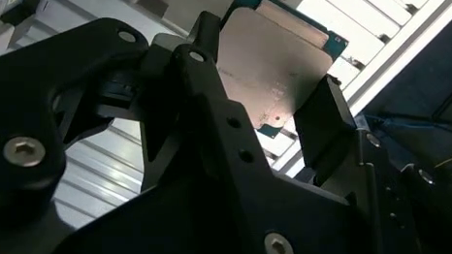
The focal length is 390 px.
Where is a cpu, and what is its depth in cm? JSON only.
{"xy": [275, 67], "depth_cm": 14.2}
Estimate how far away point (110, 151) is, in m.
0.49
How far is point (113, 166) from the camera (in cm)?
50.2
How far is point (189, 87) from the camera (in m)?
0.09
